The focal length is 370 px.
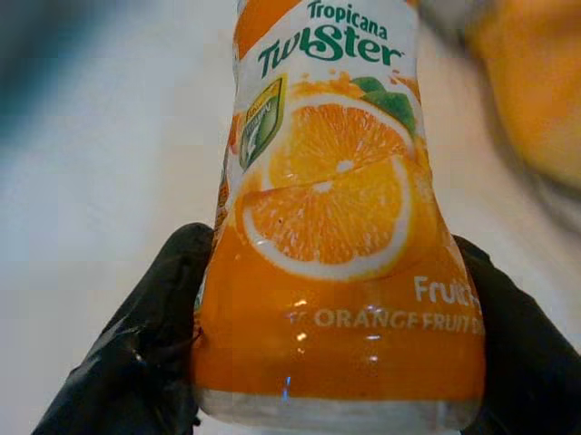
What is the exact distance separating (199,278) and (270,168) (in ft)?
0.084

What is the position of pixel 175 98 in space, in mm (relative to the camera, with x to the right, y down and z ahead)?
(-65, -66, 209)

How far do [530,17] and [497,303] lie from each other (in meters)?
0.123

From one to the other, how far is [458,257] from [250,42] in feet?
0.240

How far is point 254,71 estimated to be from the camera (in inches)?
3.50

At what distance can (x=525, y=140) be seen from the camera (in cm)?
13.8

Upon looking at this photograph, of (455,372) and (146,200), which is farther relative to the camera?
(146,200)

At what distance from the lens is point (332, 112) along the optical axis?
0.071 meters

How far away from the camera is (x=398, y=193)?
6.4 centimetres

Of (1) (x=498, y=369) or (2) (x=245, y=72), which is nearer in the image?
(1) (x=498, y=369)

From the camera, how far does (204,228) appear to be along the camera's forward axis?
0.084 metres

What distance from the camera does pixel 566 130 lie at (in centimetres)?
12.6

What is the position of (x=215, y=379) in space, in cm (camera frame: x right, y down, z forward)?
(-1.2, 2.7, 6.0)

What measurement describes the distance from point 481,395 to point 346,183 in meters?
0.043

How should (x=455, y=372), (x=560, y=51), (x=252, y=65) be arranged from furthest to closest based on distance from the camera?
(x=560, y=51) > (x=252, y=65) > (x=455, y=372)

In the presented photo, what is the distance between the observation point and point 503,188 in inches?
6.11

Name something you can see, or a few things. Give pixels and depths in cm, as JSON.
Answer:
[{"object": "orange juice bottle", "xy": [326, 227], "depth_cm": 6.2}]

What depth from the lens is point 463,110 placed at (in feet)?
0.576
